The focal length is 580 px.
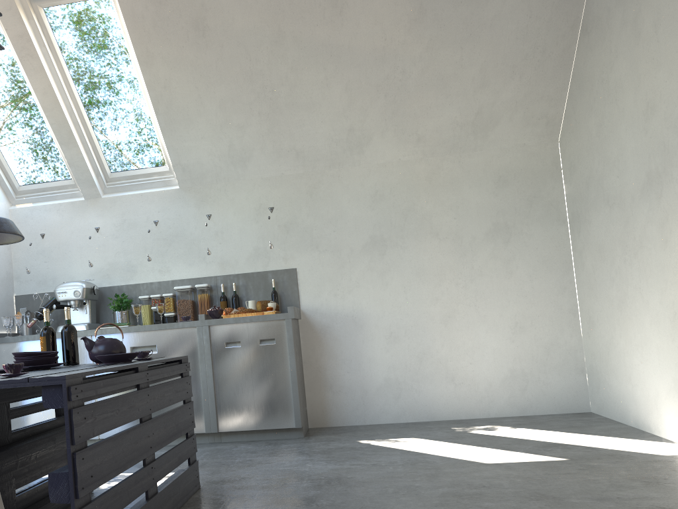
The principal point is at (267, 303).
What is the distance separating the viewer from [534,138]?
507cm

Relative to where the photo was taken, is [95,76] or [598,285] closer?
[598,285]

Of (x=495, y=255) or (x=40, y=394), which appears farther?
(x=495, y=255)

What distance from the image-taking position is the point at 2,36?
4834 mm

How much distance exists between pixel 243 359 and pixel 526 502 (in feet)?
8.59

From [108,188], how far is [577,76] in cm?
424

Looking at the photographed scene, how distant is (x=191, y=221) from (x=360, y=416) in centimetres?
241

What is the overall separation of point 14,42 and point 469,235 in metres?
4.15

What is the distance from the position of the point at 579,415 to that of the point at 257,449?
2.71 metres

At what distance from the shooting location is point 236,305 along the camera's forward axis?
17.6 ft

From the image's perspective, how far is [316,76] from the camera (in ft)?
15.7

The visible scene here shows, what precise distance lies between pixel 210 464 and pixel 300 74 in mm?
3178

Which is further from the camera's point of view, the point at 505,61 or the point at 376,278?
the point at 376,278

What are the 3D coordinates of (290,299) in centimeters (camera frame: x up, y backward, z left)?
(4, -538, -21)

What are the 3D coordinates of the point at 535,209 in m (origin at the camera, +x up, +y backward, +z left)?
(0.83, -5.09, -2.37)

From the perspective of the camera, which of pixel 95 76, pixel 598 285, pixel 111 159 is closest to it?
pixel 598 285

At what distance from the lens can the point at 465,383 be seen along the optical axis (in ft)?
16.8

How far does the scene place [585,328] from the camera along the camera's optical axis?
490cm

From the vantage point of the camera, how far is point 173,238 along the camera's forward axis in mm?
5584

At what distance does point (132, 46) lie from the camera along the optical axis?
4750mm

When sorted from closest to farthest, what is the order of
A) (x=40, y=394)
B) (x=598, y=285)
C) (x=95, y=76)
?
(x=40, y=394) < (x=598, y=285) < (x=95, y=76)

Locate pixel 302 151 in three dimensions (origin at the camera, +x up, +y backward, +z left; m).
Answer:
(1.38, -5.26, -0.33)

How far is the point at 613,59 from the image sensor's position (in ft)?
13.0
